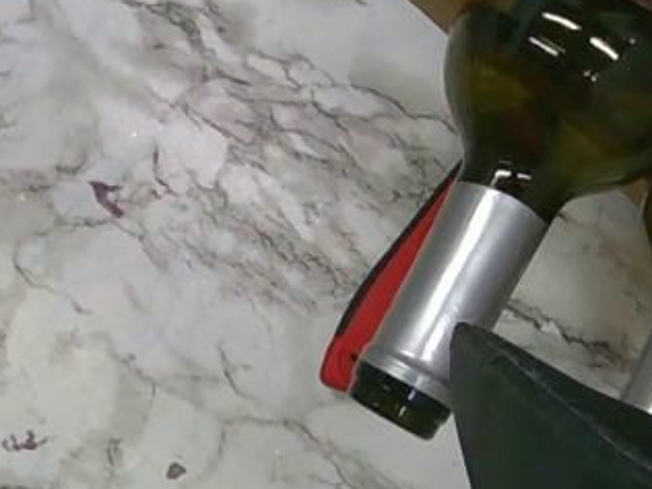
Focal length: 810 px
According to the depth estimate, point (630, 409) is 11 centimetres from the camera.
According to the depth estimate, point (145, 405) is 40 centimetres from the camera.
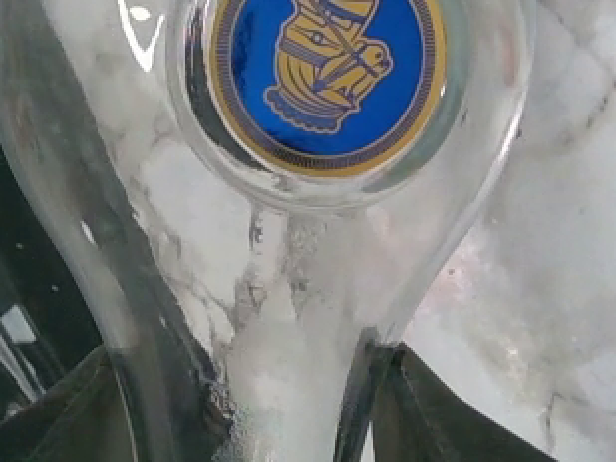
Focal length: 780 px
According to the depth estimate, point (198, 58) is 9 centimetres from the camera.
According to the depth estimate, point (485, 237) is 25 centimetres from the camera.
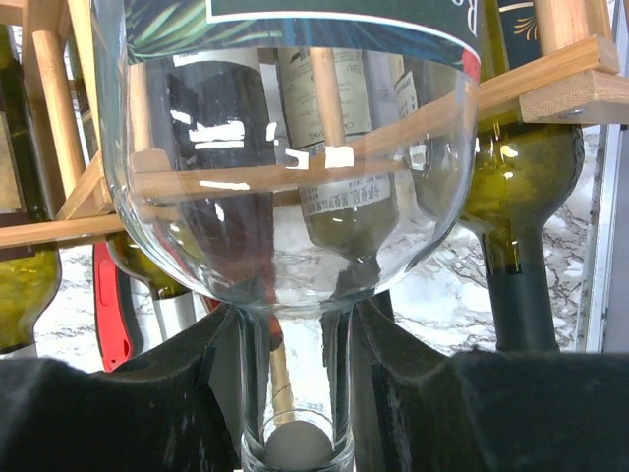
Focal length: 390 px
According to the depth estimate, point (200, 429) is 7 centimetres from the camera.
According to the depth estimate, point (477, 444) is 3 centimetres from the camera.
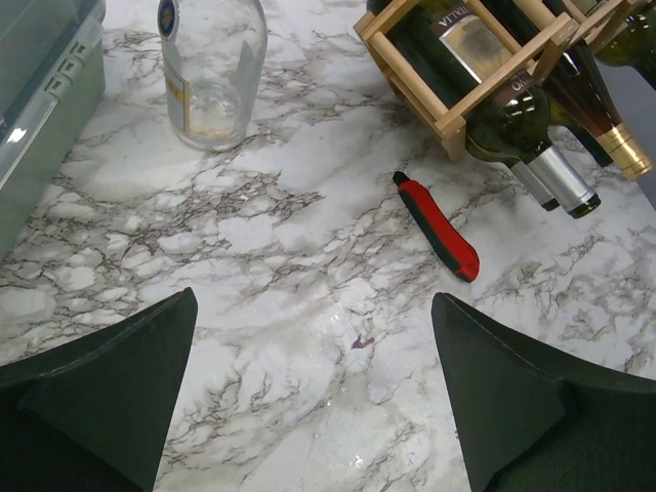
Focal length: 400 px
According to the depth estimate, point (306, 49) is 55 centimetres from the camera.
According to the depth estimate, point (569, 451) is 7 centimetres from the camera.
